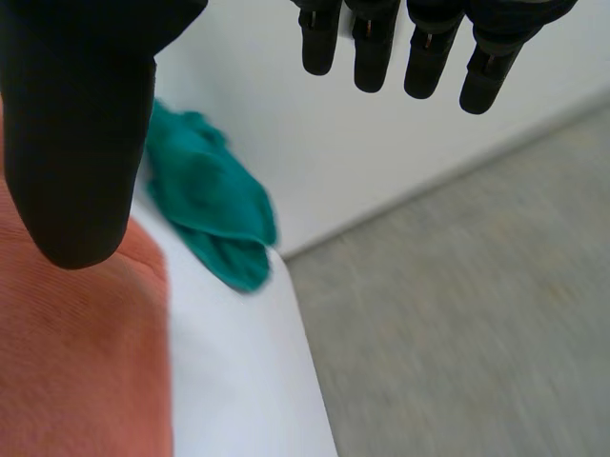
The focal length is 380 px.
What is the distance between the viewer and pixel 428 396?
0.560 m

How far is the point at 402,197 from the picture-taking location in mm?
804

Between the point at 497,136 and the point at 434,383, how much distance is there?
1.631 feet

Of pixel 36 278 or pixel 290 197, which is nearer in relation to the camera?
pixel 36 278

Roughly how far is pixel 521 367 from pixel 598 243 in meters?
0.239

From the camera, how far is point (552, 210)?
2.155ft

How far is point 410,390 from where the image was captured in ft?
1.890

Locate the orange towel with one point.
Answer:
[75, 352]

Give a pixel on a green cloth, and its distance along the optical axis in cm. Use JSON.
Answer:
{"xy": [205, 200], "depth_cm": 41.9}

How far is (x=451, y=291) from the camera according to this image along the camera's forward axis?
25.37 inches

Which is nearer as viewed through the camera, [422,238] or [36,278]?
[36,278]

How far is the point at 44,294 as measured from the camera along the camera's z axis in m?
0.198

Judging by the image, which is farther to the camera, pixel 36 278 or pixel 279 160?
pixel 279 160

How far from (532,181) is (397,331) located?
15.39 inches

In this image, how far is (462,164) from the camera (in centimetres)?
78.1

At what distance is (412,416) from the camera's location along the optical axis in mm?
553

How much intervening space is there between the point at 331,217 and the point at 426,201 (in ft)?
0.669

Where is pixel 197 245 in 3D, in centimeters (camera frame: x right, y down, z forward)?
(-11.8, 2.2, 42.6)

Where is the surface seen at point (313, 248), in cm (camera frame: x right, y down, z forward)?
(2.6, 5.1, 84.3)
